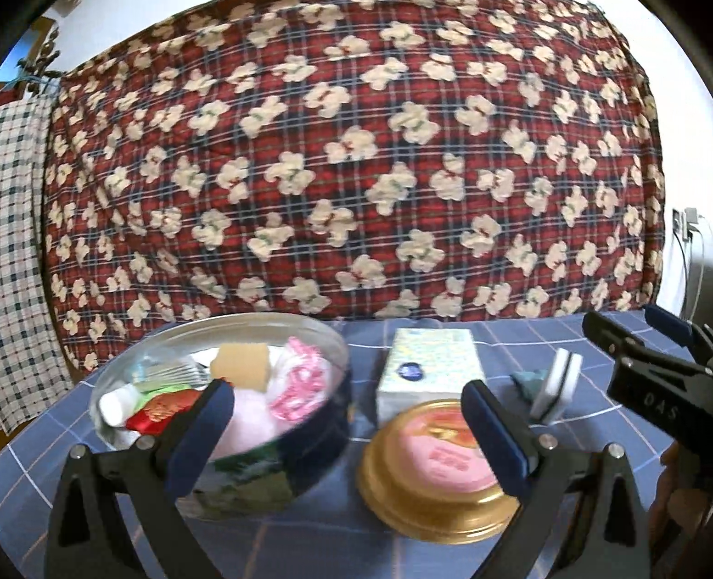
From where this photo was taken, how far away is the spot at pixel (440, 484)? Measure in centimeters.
Around 12.1 cm.
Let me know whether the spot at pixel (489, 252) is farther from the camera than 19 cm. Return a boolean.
True
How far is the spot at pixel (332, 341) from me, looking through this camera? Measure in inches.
Around 11.6 in.
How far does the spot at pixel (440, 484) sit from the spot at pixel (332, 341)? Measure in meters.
Around 0.194 m.
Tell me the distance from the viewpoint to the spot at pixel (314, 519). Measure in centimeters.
Around 14.1 cm.
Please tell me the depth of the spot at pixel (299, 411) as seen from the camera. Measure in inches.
Around 8.7 in.
